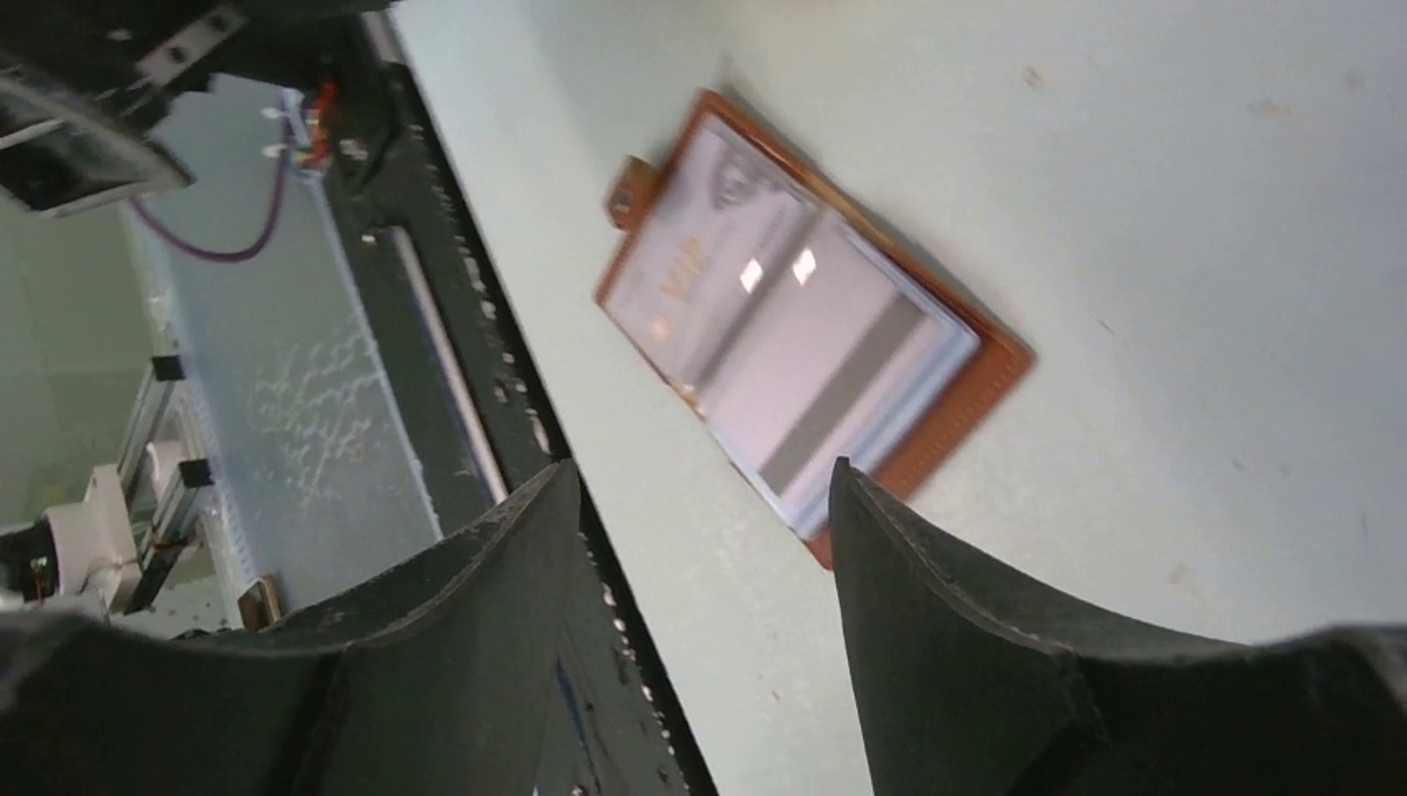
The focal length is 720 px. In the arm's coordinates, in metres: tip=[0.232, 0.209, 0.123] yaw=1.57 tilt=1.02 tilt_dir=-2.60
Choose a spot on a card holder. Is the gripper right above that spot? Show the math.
Card holder: pixel (749, 244)
Spot straight below the gripper: (904, 434)
Gap right in the image ≈ -0.061 m
Gap up in the image ≈ 0.064 m
Image right, in the arm's axes = (cos(yaw), sin(yaw)) = (cos(1.57), sin(1.57)) = (0.001, 1.000)
Image up, in the arm's axes = (-sin(yaw), cos(yaw)) = (-1.000, 0.001)
Move = gap right × image right + gap up × image up = -0.061 × (0.001, 1.000) + 0.064 × (-1.000, 0.001) = (-0.064, -0.061) m
Goal = tip + move = (0.232, 0.209) + (-0.064, -0.061) = (0.168, 0.148) m
Distance to move = √((-0.064)² + (-0.061)²) = 0.088 m
Lined up (within 0.02 m)? 0.088 ≥ 0.02, so no
